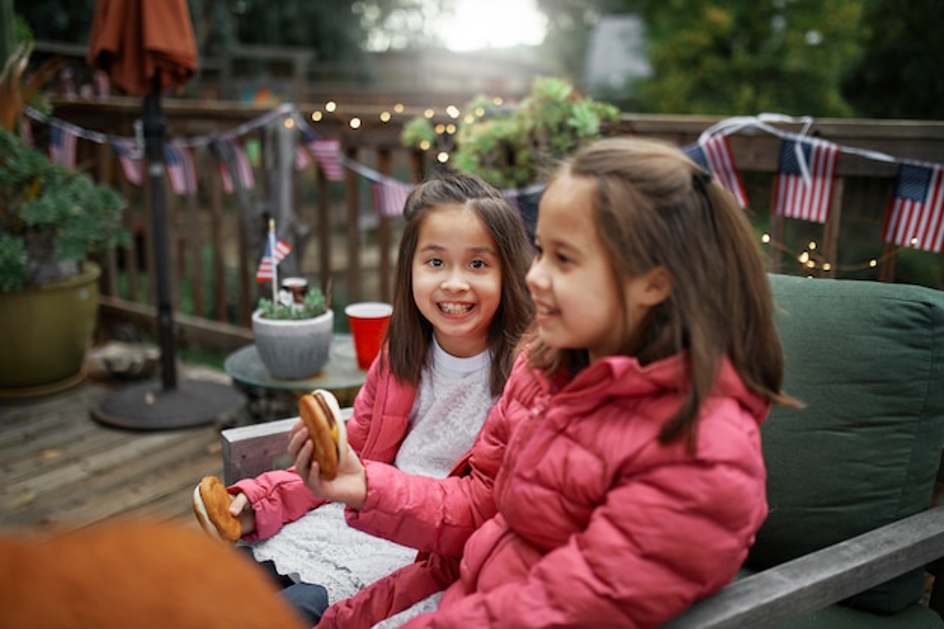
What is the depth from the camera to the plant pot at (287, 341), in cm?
265.6
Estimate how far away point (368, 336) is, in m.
2.707
